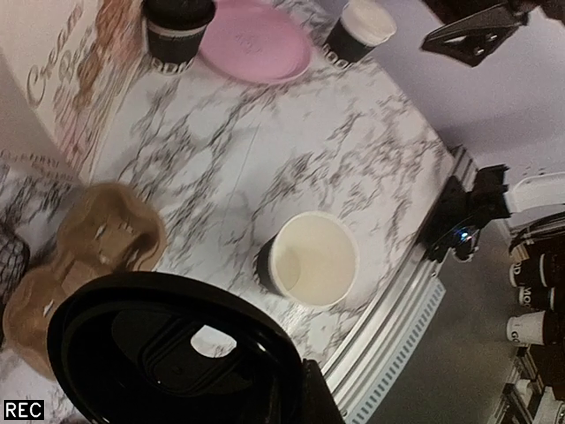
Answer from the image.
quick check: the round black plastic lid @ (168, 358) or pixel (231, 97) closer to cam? the round black plastic lid @ (168, 358)
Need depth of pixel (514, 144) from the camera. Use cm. about 51.1 cm
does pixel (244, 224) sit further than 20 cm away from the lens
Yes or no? yes
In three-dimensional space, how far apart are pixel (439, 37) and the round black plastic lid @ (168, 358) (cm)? about 24.5 cm
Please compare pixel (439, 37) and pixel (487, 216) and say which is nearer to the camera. pixel (439, 37)
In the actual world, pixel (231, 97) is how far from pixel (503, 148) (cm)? about 58.6 cm
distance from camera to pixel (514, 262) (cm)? about 61.8 cm
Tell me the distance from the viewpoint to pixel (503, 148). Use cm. about 54.0 cm
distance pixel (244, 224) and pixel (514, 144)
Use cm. about 59.6 cm
